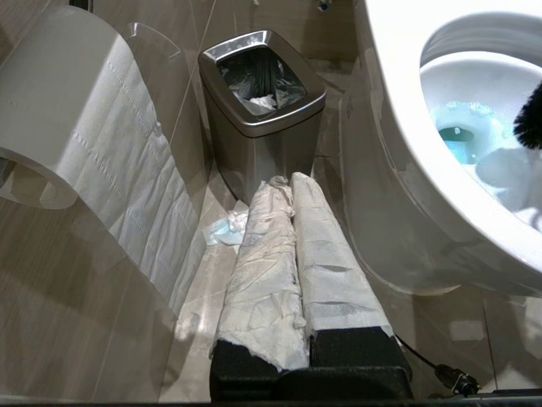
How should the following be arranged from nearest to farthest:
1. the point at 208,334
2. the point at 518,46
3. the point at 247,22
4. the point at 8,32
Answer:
the point at 8,32, the point at 518,46, the point at 208,334, the point at 247,22

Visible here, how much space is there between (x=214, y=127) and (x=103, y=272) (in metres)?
0.39

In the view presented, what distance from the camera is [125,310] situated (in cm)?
48.4

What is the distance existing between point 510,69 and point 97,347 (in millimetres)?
731

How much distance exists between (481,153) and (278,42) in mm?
420

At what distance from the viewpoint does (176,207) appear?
35.0 cm

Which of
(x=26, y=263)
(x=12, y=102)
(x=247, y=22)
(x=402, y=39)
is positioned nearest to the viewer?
(x=12, y=102)

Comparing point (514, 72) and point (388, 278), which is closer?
point (514, 72)

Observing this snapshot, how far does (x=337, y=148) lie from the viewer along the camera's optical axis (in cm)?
99.9

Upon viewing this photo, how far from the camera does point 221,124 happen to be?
669mm

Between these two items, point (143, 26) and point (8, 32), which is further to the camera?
point (143, 26)

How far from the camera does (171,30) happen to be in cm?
55.9

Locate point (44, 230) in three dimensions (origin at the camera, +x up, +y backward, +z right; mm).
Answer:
(-23, -307, -197)

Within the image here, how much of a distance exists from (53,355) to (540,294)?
51.7cm

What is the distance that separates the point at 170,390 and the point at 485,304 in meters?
0.66

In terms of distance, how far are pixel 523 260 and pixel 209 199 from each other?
2.105 feet

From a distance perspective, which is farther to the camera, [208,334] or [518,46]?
[208,334]

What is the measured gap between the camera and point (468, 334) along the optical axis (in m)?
0.76

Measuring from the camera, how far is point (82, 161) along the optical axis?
19.5 centimetres

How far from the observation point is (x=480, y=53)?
1.983 ft

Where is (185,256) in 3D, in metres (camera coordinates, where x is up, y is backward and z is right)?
(-0.059, -0.403, -0.095)

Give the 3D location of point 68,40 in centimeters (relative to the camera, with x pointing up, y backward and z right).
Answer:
(9.0, -19.6, -11.2)

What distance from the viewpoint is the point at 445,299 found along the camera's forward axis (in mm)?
798
